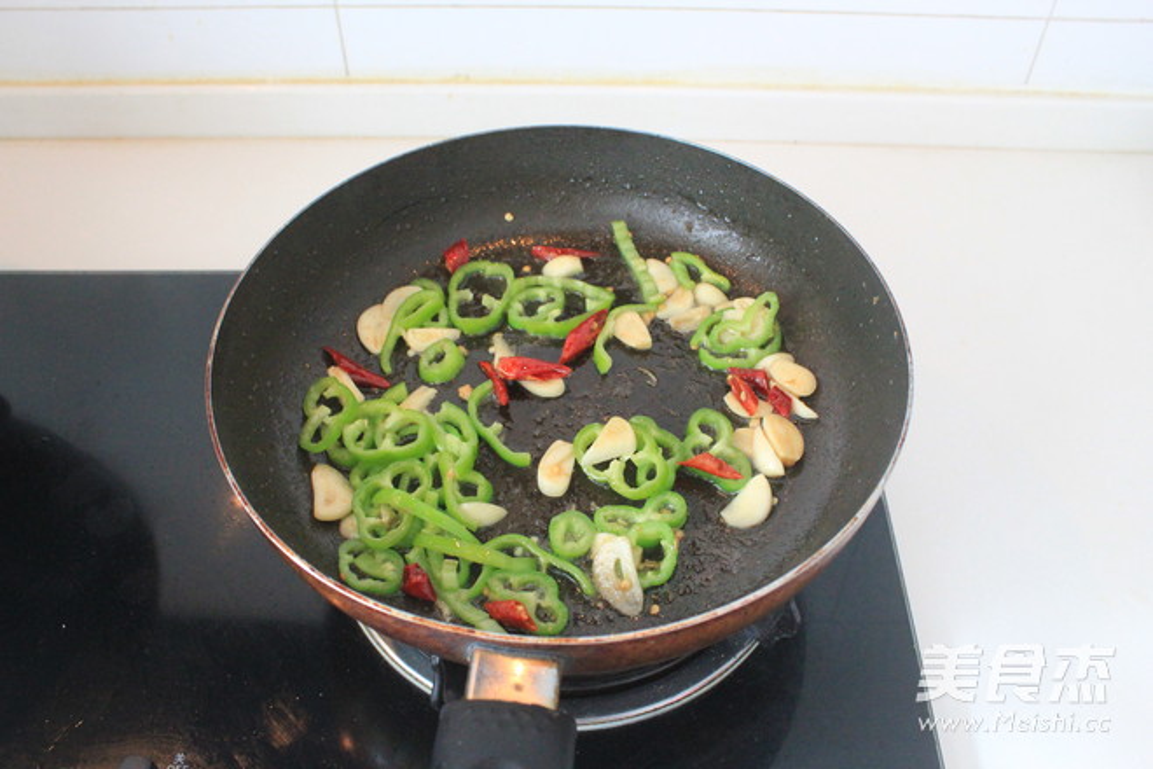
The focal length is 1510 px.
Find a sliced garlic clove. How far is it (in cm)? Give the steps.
Location: (617, 574)
Edges: (603, 535), (631, 616)
Span in the image = √((631 - 603)² + (616 - 535)²) = 86 px
Actual span ≈ 3.3 cm
Distance from the camera = focal length × actual span / span in the image = 1510 × 3.3 / 86 = 57.9 cm
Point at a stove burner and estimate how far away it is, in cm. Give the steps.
Location: (615, 685)
Edges: (409, 682), (797, 630)
Span in the image = √((797 - 409)² + (682 - 630)²) = 391 px
Actual span ≈ 15.1 cm
Distance from the camera = focal length × actual span / span in the image = 1510 × 15.1 / 391 = 58.3 cm
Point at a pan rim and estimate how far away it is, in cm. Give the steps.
Location: (582, 638)
Edges: (220, 460), (907, 434)
Span in the image = √((907 - 220)² + (460 - 434)²) = 687 px
Actual span ≈ 23.8 cm
Distance from the camera = focal length × actual span / span in the image = 1510 × 23.8 / 687 = 52.3 cm
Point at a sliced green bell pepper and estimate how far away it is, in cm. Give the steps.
Location: (635, 264)
Edges: (615, 222), (655, 303)
Span in the image = √((655 - 615)² + (303 - 222)²) = 90 px
Actual span ≈ 4.2 cm
Distance from the camera = focal length × actual span / span in the image = 1510 × 4.2 / 90 = 70.5 cm
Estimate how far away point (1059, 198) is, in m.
0.793
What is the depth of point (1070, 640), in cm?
61.3
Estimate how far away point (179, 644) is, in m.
0.593
